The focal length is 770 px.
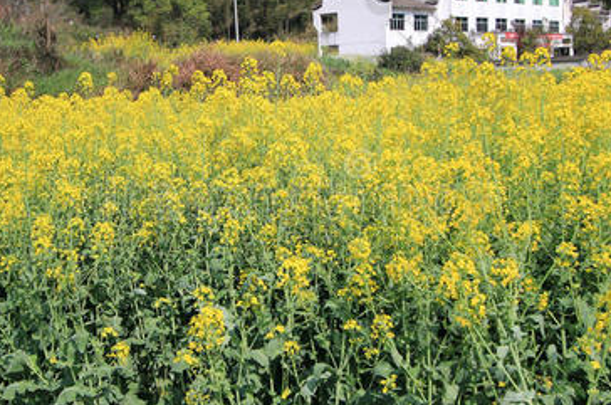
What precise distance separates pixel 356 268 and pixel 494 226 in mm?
629

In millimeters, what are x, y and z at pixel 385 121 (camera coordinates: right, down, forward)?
(553, -561, 5358)

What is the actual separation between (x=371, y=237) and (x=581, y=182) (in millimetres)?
1073

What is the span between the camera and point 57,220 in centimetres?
364

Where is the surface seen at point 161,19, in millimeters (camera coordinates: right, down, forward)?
(-7428, -9468, 39327)

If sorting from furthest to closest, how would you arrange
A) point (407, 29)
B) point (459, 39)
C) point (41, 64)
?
point (407, 29), point (459, 39), point (41, 64)

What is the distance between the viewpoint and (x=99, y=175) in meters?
4.50

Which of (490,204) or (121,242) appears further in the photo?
(121,242)

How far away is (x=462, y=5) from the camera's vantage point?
49876mm

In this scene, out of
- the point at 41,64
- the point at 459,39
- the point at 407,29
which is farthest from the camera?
the point at 407,29

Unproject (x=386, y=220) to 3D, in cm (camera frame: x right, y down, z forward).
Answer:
(33, 7, 314)

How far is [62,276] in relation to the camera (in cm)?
305

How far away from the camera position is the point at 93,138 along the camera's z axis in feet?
17.5

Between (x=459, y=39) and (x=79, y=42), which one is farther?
(x=459, y=39)

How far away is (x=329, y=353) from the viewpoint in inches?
113

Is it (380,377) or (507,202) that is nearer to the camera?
(380,377)

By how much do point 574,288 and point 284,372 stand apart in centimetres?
116

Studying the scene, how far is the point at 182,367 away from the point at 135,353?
1.97ft

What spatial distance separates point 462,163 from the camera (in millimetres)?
3255

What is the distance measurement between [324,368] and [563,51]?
53.3 m

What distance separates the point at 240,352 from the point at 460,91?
314 centimetres

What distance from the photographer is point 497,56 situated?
6953 millimetres

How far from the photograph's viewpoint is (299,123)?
529 cm
